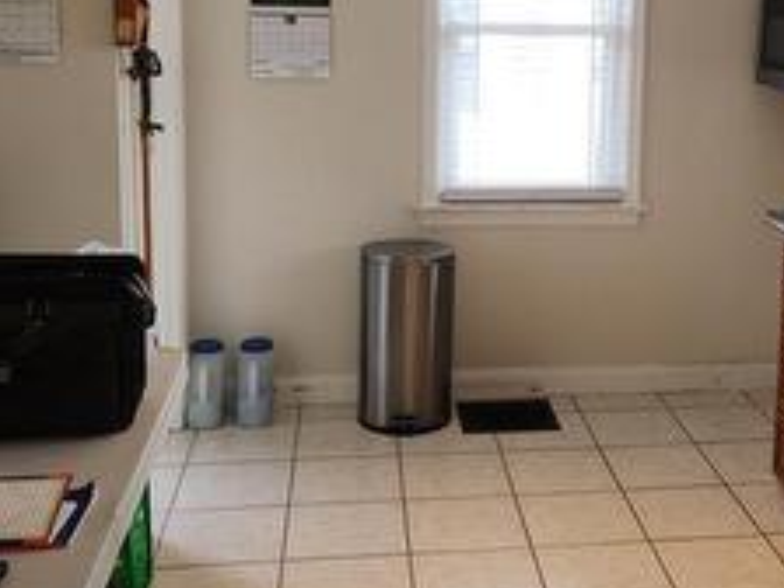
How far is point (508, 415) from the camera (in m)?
3.948
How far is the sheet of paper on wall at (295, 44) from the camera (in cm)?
383.0
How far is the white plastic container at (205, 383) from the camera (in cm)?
373.0
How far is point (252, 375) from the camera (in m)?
3.773
